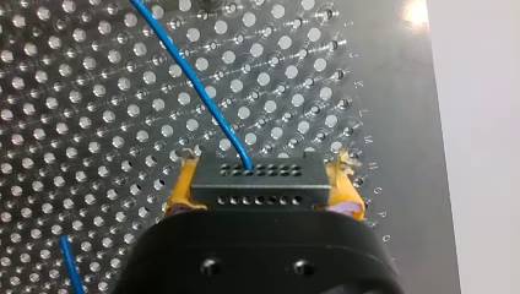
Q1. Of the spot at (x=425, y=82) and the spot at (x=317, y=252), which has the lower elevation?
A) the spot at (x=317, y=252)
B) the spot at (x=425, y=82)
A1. B)

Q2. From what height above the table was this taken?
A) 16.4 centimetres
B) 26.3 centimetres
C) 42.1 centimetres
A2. B)

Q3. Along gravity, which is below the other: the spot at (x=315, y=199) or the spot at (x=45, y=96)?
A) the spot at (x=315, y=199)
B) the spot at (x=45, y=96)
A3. B)

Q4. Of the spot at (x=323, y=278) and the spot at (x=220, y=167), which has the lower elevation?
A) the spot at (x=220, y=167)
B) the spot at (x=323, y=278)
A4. A)

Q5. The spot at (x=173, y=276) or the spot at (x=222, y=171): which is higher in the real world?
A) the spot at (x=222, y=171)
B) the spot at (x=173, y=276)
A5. B)

